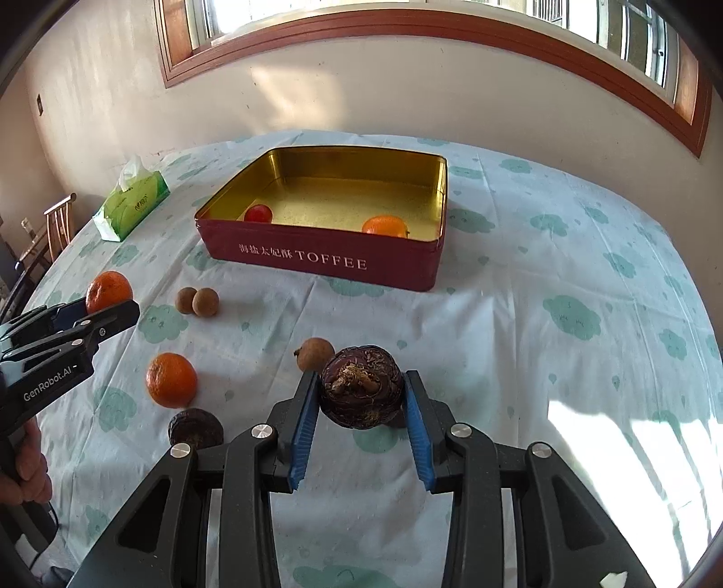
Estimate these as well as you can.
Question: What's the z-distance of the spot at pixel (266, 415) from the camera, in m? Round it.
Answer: 0.17

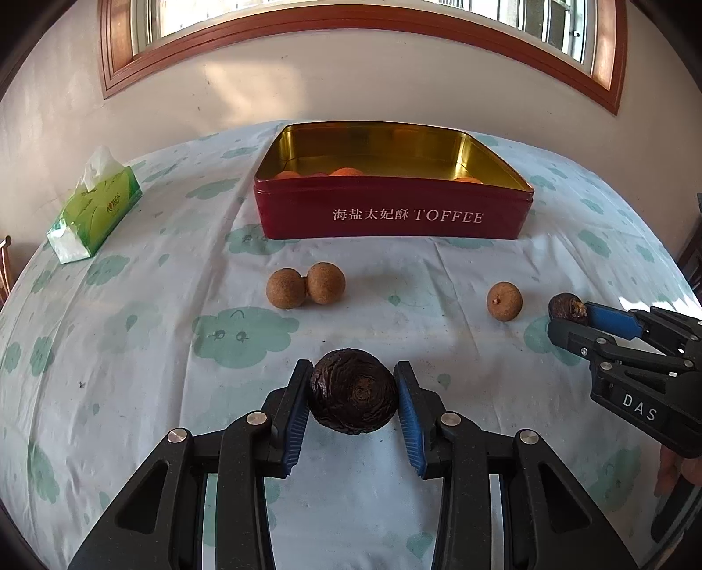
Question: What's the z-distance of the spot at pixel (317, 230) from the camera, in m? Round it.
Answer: 0.20

